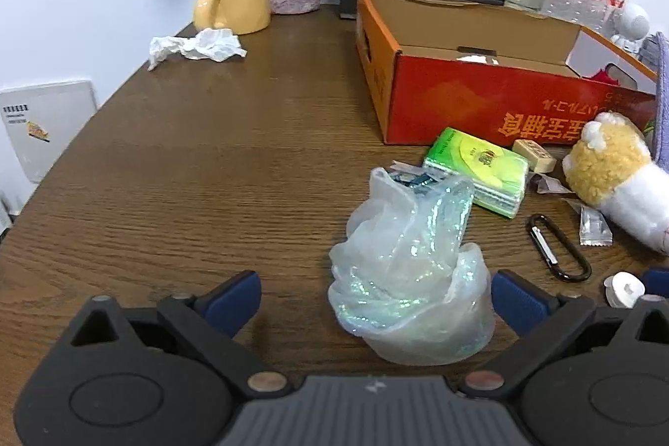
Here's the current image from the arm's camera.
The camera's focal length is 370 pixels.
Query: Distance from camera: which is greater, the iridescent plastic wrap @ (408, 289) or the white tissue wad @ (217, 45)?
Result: The white tissue wad sits farther back.
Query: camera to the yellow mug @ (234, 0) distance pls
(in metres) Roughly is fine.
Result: About 0.41 metres.
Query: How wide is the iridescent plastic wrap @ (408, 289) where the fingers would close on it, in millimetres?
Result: roughly 58 millimetres
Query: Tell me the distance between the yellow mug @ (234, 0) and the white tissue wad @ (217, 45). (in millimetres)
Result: It comes to 84 millimetres.
